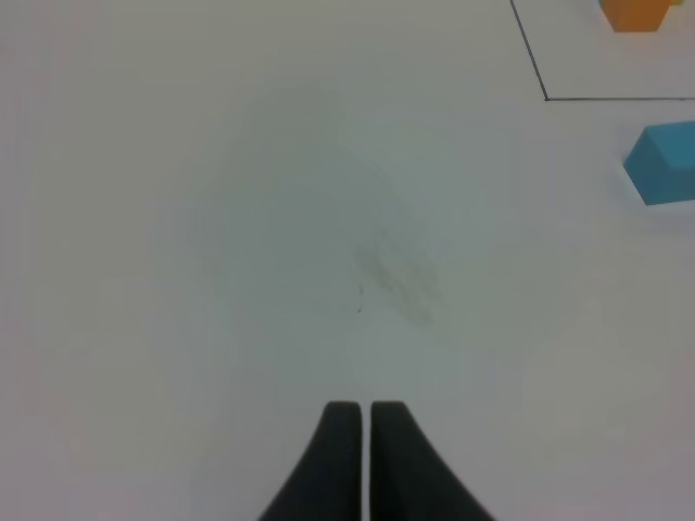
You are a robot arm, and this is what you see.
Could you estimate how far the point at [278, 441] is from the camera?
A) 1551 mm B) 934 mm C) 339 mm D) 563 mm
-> C
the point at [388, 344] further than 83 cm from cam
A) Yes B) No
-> B
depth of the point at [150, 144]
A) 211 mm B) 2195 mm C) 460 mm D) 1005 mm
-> C
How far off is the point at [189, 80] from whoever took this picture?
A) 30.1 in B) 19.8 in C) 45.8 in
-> B
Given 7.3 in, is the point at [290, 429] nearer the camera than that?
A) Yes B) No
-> B
